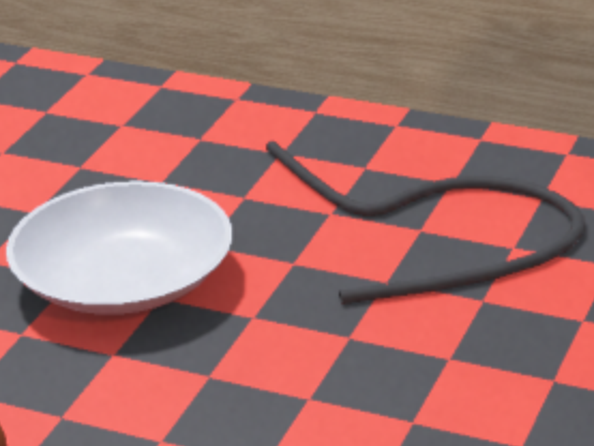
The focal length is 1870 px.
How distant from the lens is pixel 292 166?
942 mm

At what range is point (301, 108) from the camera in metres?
1.004

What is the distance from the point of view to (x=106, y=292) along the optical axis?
2.807ft

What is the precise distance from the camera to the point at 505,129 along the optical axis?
0.975 meters

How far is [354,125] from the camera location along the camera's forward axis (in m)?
0.986

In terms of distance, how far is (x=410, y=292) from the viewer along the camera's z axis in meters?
0.847
